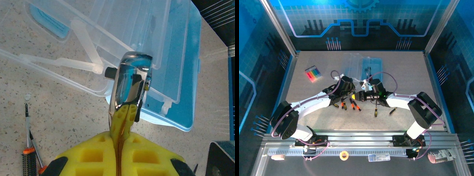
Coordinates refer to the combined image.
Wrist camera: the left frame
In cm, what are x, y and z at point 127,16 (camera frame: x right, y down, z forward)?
(2.1, -13.8, 29.3)

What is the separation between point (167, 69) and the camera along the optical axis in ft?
0.731

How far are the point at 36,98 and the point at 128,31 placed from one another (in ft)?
0.665

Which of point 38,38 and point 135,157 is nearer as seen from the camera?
point 135,157

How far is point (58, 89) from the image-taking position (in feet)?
0.663

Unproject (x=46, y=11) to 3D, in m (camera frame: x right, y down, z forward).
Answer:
(-0.043, -0.047, 0.091)

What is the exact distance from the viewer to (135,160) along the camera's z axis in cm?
7.3

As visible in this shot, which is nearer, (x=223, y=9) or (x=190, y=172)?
(x=190, y=172)

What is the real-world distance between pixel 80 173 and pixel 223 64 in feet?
2.304

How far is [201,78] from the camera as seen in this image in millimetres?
461

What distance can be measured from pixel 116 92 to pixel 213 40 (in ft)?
2.071

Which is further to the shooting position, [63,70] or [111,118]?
[63,70]

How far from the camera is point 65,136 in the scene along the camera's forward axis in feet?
0.657

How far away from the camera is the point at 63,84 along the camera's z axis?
206 mm

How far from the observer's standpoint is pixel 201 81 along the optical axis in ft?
1.500

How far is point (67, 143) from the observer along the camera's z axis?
20.1cm

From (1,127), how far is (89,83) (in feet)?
0.387
